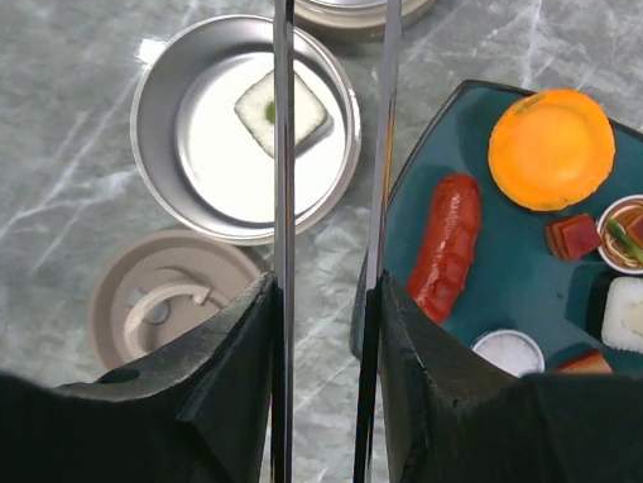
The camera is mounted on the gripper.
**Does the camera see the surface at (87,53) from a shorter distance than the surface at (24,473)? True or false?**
False.

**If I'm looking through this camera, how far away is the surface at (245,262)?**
0.287 m.

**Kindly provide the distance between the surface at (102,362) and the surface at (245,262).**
0.105 m.

